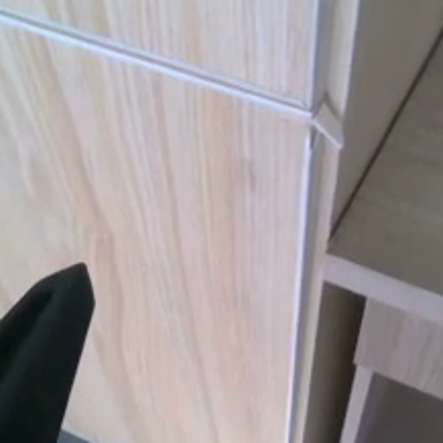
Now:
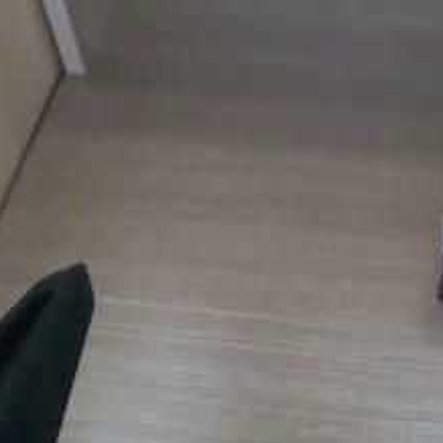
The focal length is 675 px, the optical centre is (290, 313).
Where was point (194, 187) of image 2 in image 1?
out of view
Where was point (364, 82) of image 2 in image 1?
out of view
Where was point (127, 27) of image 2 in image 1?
out of view
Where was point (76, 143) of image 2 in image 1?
out of view
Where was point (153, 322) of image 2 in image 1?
out of view
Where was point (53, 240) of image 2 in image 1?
out of view
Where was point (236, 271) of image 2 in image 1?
out of view
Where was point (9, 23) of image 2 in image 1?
out of view
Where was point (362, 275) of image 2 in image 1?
out of view
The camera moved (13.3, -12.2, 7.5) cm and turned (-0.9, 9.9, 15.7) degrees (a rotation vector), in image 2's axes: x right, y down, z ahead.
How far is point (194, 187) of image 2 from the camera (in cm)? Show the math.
In image 1: out of view, so can't triangulate
Estimated depth ~ 41.8 cm
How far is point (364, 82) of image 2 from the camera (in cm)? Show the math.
In image 1: out of view, so can't triangulate
Estimated depth ~ 48.5 cm
